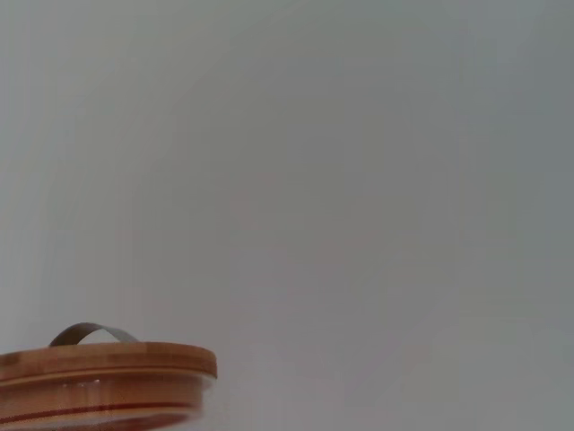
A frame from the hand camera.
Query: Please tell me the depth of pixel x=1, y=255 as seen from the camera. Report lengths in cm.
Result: 44.5cm.
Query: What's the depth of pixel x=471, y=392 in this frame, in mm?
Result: 409mm.
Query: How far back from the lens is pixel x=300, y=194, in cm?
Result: 44.3cm.
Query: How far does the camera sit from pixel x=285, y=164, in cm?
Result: 44.8cm.
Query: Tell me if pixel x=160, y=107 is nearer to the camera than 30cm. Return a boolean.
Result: False
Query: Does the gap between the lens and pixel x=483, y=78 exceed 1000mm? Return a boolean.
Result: False
